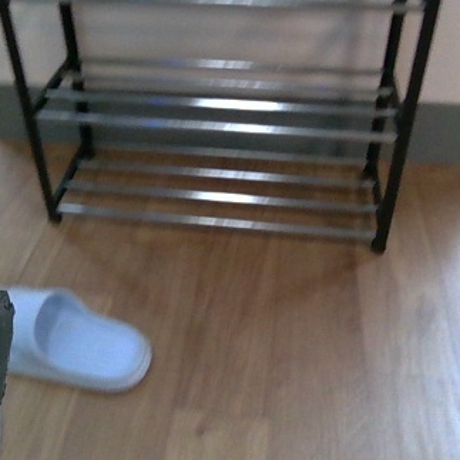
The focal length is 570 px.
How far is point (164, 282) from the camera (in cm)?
74.3
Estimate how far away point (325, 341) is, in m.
0.67
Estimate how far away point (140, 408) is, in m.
0.61
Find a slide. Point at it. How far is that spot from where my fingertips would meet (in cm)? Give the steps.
Where the fingertips would meet: pixel (245, 310), depth ≈ 10.0 cm
Slide: pixel (79, 341), depth ≈ 64.5 cm
Ahead = object depth - fingertip depth = 64.5 - 10.0 = 54.5 cm
Right of the fingertips ≈ -14.7 cm
Down from the fingertips ≈ 15.7 cm
Straight-line distance = sqrt(ahead^2 + right^2 + down^2) = sqrt(54.5^2 + (-14.7)^2 + 15.7^2) = 58.6 cm
